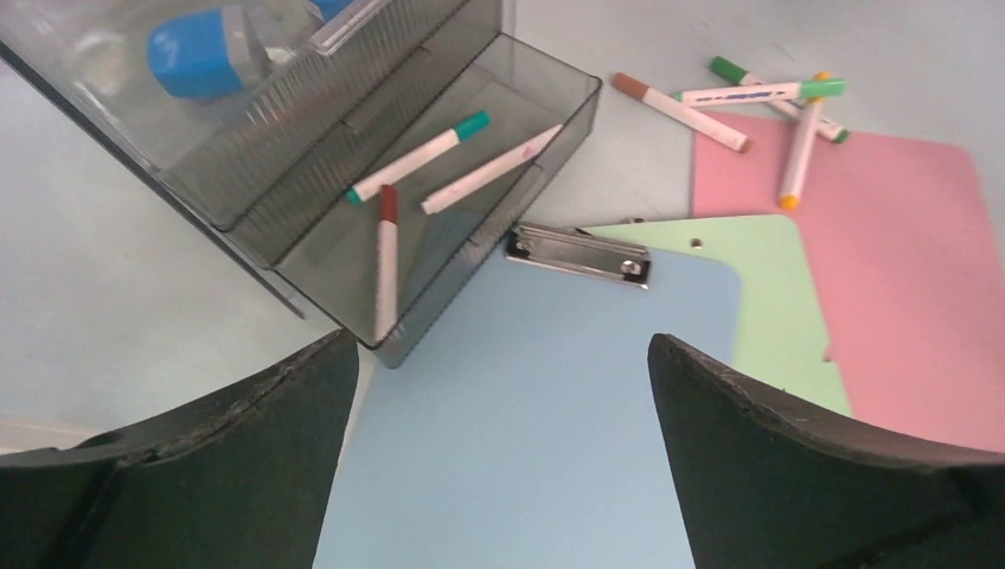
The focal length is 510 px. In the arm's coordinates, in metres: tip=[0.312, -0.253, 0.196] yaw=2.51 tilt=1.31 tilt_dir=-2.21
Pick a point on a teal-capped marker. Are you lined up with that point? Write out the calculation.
Teal-capped marker: at (472, 125)
Where the gripper would land if lowered vertically: (499, 435)
Gap right in the picture: about -0.020 m
Gap up in the picture: about 0.225 m
Picture right, in the arm's axes = (cos(yaw), sin(yaw)) = (cos(2.51), sin(2.51)) = (-0.807, 0.590)
Picture up, in the arm's axes = (-sin(yaw), cos(yaw)) = (-0.590, -0.807)
Move = gap right * picture right + gap up * picture up = -0.020 * (-0.807, 0.590) + 0.225 * (-0.590, -0.807) = (-0.117, -0.193) m
Target = tip + move = (0.312, -0.253) + (-0.117, -0.193) = (0.195, -0.446) m
Distance to move = sqrt((-0.117)^2 + (-0.193)^2) = 0.226 m
Lined up (within 0.02 m)? 0.226 >= 0.02, so no
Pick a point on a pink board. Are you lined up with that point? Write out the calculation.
Pink board: at (891, 218)
Where the gripper would land if lowered vertically: (499, 435)
Gap right in the picture: about 0.292 m
Gap up in the picture: about 0.152 m
Picture right, in the arm's axes = (cos(yaw), sin(yaw)) = (cos(2.51), sin(2.51)) = (-0.807, 0.590)
Picture up, in the arm's axes = (-sin(yaw), cos(yaw)) = (-0.590, -0.807)
Move = gap right * picture right + gap up * picture up = 0.292 * (-0.807, 0.590) + 0.152 * (-0.590, -0.807) = (-0.325, 0.050) m
Target = tip + move = (0.312, -0.253) + (-0.325, 0.050) = (-0.013, -0.203) m
Distance to move = sqrt((-0.325)^2 + 0.050^2) = 0.329 m
Lined up (within 0.02 m)? 0.329 >= 0.02, so no
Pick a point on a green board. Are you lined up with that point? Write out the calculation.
Green board: at (751, 242)
Where the gripper would land if lowered vertically: (499, 435)
Gap right in the picture: about 0.176 m
Gap up in the picture: about 0.127 m
Picture right, in the arm's axes = (cos(yaw), sin(yaw)) = (cos(2.51), sin(2.51)) = (-0.807, 0.590)
Picture up, in the arm's axes = (-sin(yaw), cos(yaw)) = (-0.590, -0.807)
Move = gap right * picture right + gap up * picture up = 0.176 * (-0.807, 0.590) + 0.127 * (-0.590, -0.807) = (-0.217, 0.001) m
Target = tip + move = (0.312, -0.253) + (-0.217, 0.001) = (0.095, -0.252) m
Distance to move = sqrt((-0.217)^2 + 0.001^2) = 0.217 m
Lined up (within 0.02 m)? 0.217 >= 0.02, so no
